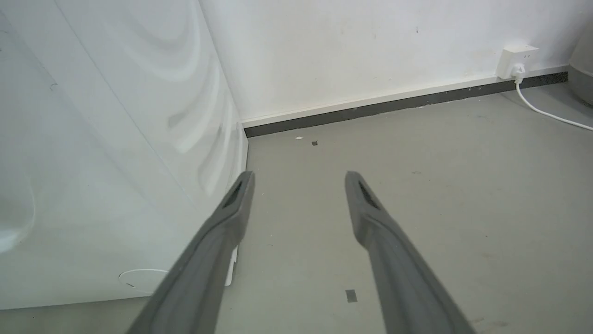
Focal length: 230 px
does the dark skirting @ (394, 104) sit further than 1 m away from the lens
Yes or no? no
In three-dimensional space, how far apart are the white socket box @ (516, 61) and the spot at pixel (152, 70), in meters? ~0.96 m
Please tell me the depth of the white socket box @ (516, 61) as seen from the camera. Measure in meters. ~0.66 m
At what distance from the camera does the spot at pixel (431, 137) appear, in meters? ~0.66 m
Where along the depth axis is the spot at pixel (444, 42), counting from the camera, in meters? ~0.65 m
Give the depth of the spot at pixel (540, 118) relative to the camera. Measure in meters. ~0.64 m
